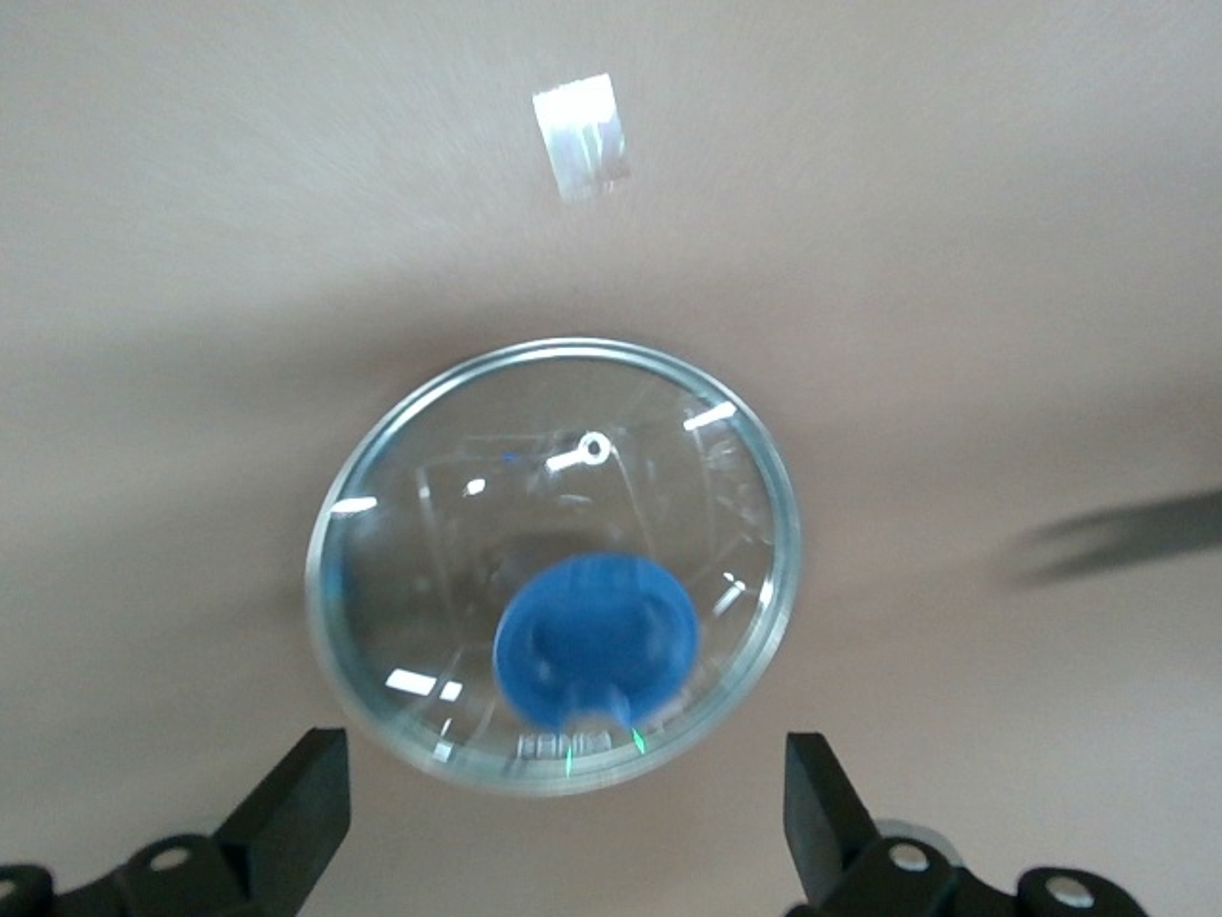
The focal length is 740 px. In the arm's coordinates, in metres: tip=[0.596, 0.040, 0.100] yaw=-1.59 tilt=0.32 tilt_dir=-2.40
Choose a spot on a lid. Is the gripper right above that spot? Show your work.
Lid: pixel (558, 545)
Where the gripper would land: (520, 551)
Offset right in the picture: about 0.014 m
Offset up in the picture: about 0.000 m
Picture right, in the arm's axes = (cos(yaw), sin(yaw)) = (cos(-1.59), sin(-1.59)) = (-0.019, -1.000)
Picture up, in the arm's axes = (-sin(yaw), cos(yaw)) = (1.000, -0.019)
Move = offset right * picture right + offset up * picture up = 0.014 * (-0.019, -1.000) + 0.000 * (1.000, -0.019) = (0.000, -0.014) m
New position = tip + move = (0.596, 0.040) + (0.000, -0.014) = (0.596, 0.026) m
Length of the move = sqrt(0.000^2 + (-0.014)^2) = 0.014 m
Lined up (within 0.02 m)? 0.014 < 0.02, so yes
